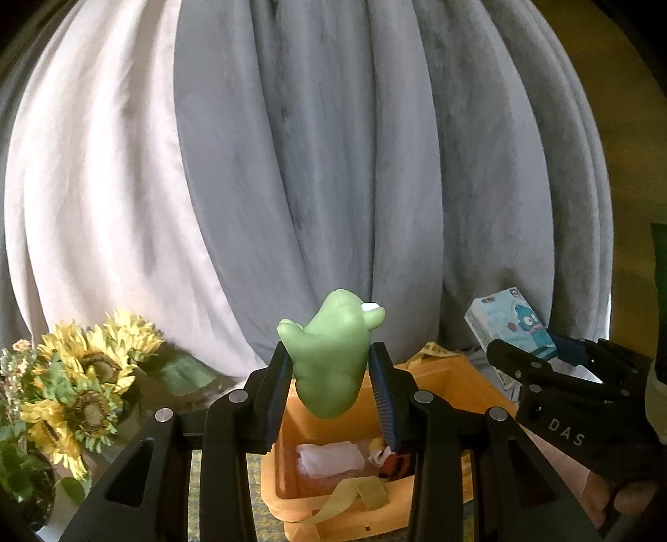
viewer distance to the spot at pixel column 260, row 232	28.3 centimetres
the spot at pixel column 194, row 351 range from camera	34.8 centimetres
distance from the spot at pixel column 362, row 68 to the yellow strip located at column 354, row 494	46.3 centimetres
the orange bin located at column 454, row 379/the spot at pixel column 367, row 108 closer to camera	The spot at pixel column 367, row 108
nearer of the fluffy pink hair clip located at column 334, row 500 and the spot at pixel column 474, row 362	Fluffy pink hair clip not visible
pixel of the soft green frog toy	column 331, row 358
